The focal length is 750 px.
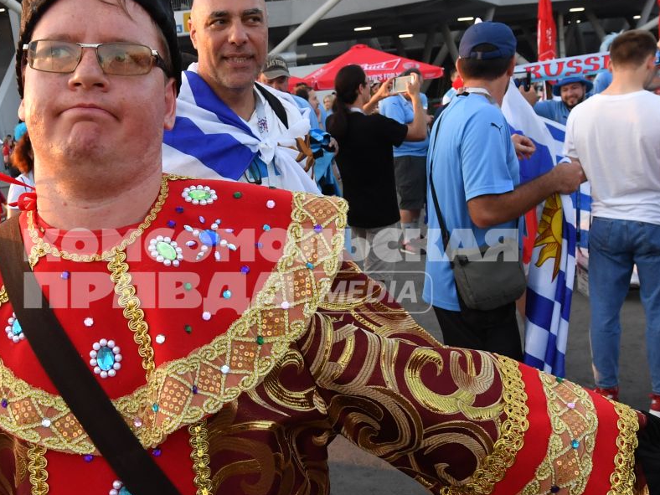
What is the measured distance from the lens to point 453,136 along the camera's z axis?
3.36 m

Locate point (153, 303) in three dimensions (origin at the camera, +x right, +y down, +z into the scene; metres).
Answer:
(-0.26, 0.08, 1.07)

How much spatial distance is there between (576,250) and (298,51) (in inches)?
1075

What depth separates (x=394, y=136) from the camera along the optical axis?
563 centimetres

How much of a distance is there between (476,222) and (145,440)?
7.93 ft

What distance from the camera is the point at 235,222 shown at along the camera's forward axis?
3.73ft

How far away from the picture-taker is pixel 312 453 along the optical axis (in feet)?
3.88

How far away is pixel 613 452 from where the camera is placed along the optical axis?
47.5 inches

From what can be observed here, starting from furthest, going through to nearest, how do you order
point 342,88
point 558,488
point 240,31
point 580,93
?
point 580,93
point 342,88
point 240,31
point 558,488

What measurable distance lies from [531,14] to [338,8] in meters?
8.84

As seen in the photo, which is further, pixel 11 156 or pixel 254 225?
pixel 11 156

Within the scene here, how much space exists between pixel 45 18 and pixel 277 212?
0.47m

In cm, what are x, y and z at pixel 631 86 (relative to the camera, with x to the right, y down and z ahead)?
(151, -82, 426)

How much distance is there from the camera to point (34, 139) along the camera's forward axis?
106 cm

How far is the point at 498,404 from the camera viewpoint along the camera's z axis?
1.17 meters

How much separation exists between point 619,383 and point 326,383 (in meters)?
4.38

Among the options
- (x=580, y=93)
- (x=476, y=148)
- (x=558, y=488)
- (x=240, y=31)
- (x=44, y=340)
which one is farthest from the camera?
(x=580, y=93)

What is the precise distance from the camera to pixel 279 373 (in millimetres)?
1088

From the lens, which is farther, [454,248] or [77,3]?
[454,248]

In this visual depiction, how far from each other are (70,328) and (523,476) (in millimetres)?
700

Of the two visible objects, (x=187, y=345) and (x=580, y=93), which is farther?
(x=580, y=93)

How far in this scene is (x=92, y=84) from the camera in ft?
3.42

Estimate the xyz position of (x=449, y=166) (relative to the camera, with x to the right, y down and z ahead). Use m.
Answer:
(0.49, -0.35, 3.40)
